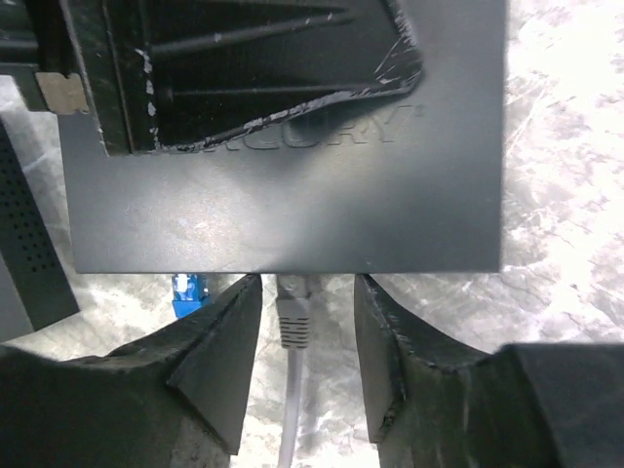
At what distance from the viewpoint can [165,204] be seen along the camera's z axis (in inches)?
5.21

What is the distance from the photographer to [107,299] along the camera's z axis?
7.05 inches

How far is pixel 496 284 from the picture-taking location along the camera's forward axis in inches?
5.94

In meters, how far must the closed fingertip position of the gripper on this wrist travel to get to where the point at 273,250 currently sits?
0.02

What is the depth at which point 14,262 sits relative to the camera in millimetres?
158

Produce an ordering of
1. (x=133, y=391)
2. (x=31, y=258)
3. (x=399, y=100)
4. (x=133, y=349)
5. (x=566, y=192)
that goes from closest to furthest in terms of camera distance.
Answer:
(x=133, y=391), (x=133, y=349), (x=399, y=100), (x=566, y=192), (x=31, y=258)

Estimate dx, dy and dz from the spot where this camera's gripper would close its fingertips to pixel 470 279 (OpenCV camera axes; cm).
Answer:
(6.5, 0.0, 0.3)

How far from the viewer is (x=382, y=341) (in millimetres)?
81

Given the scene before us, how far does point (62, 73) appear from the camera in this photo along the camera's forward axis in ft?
0.23

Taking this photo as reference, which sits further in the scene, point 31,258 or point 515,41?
point 31,258

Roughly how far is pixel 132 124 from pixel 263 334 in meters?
0.12

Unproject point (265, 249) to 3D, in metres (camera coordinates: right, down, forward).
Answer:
(-0.018, 0.006, 0.133)

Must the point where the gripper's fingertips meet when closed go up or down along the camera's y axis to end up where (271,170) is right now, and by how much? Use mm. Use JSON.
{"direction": "up", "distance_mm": 39}

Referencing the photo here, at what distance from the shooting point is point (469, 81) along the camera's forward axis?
119 mm

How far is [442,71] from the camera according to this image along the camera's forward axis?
0.12 m

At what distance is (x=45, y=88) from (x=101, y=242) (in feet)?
0.25

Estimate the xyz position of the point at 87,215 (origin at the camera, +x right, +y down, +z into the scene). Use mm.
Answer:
(-83, -6, 136)

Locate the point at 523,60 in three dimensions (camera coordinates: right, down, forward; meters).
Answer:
(0.074, -0.062, 0.138)

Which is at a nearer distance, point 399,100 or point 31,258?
point 399,100

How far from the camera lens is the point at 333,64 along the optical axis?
0.315 feet

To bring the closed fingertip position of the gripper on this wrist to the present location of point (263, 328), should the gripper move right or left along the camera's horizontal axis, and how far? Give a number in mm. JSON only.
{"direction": "left", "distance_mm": 19}

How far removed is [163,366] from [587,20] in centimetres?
16.9

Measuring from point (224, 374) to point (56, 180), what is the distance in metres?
0.14

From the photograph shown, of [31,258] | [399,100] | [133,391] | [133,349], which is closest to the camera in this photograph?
[133,391]

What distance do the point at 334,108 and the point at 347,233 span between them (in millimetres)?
41

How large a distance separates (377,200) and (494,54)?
58 millimetres

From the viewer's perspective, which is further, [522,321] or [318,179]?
[522,321]
